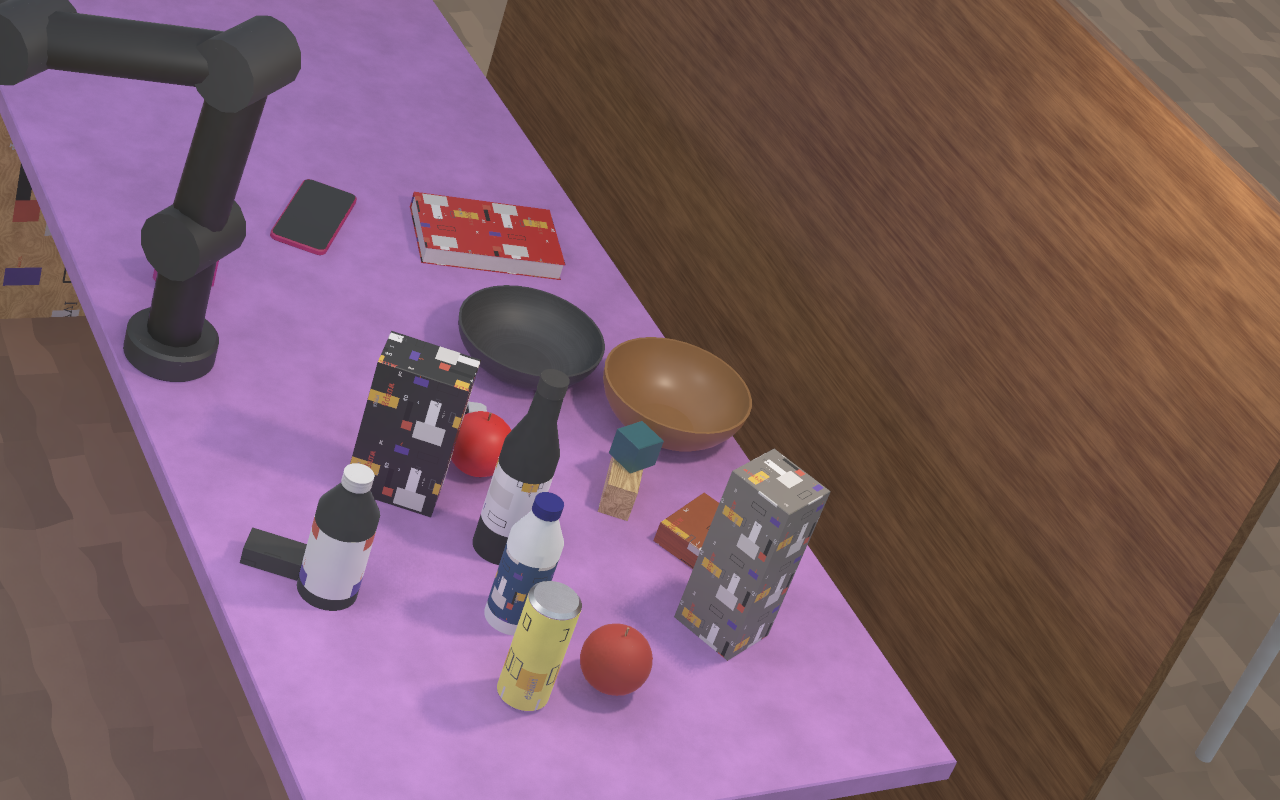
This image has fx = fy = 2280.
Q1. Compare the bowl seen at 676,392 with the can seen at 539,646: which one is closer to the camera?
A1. can

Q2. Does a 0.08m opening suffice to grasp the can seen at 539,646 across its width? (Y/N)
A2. Y

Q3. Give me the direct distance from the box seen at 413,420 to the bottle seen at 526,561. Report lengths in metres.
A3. 0.21

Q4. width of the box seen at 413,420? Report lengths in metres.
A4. 0.10

